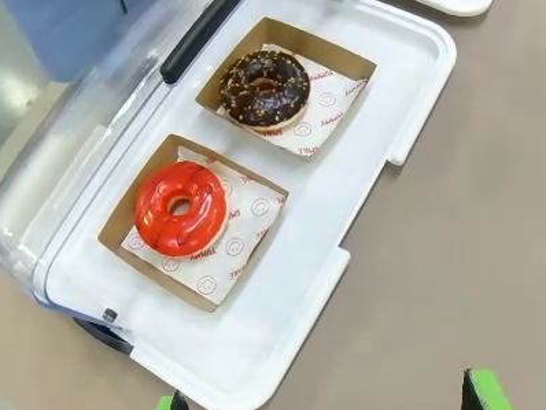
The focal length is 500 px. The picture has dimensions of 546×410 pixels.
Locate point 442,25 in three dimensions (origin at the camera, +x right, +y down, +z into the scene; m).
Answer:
(0.199, -0.216, 0.541)

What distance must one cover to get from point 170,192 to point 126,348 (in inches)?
5.92

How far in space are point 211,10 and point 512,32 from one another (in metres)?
0.396

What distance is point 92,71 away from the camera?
36.1cm

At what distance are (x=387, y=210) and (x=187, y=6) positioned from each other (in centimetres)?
26.1

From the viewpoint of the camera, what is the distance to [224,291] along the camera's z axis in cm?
45.0

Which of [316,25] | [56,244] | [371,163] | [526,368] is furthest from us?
[316,25]

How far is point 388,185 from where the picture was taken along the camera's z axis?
477mm

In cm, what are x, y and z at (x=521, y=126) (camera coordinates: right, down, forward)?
(26.6, -8.8, 48.4)

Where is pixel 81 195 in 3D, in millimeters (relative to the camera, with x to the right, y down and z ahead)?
(-122, -8, 302)

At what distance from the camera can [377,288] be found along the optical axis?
44.2 centimetres

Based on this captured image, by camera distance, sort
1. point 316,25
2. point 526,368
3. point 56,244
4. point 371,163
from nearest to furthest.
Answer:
point 56,244, point 526,368, point 371,163, point 316,25

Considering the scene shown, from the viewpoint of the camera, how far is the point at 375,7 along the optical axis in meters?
0.532

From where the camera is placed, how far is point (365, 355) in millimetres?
422

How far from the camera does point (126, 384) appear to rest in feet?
1.432

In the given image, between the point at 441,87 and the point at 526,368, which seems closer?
the point at 526,368

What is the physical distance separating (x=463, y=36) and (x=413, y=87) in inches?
4.22

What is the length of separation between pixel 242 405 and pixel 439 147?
0.315 meters

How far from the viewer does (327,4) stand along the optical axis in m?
0.557

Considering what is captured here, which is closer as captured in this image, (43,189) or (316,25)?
(43,189)

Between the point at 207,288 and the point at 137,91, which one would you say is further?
the point at 207,288

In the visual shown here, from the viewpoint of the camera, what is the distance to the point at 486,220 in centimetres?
45.3

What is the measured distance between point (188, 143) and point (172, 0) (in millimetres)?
155
